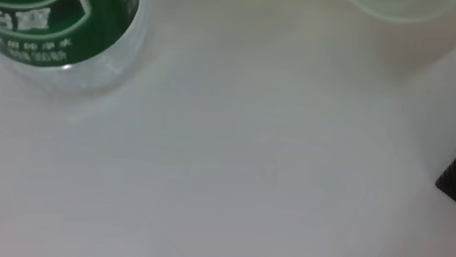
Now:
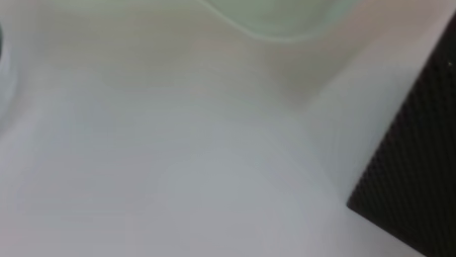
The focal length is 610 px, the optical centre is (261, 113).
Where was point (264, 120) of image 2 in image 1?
[365, 95]
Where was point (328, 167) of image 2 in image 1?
[422, 146]
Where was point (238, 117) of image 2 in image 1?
[340, 89]
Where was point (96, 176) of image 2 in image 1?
[206, 127]
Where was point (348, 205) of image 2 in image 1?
[437, 185]
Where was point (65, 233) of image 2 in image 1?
[175, 173]
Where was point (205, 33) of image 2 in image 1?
[318, 5]
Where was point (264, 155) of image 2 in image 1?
[361, 127]
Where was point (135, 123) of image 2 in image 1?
[245, 83]
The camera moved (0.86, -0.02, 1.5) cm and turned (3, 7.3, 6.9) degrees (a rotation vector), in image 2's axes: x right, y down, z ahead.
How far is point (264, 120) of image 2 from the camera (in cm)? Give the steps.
Same point in image 1: (365, 95)
Lens distortion: small
Without the rotation = (365, 95) rotated by (-3, -7.3, -6.9) degrees = (285, 119)
Parallax in x = 285 − 264 = 21 px
Pixels from centre = 285 − 261 = 24 px
Depth = (focal length × move right − pixels from centre × move ahead) ÷ parallax = (610 × 0.86 − 24 × 1.5) ÷ 21 = (524.6 − 36) ÷ 21 = 488.6 ÷ 21 = 23.3 cm
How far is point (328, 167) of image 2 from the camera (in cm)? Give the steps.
Same point in image 1: (422, 146)
Lens distortion: small
Without the rotation = (422, 146) rotated by (-3, -7.3, -6.9) degrees = (346, 162)
Parallax in x = 346 − 328 = 18 px
Pixels from centre = 346 − 261 = 85 px
Depth = (focal length × move right − pixels from centre × move ahead) ÷ parallax = (610 × 0.86 − 85 × 1.5) ÷ 18 = (524.6 − 127.5) ÷ 18 = 397.1 ÷ 18 = 22.1 cm
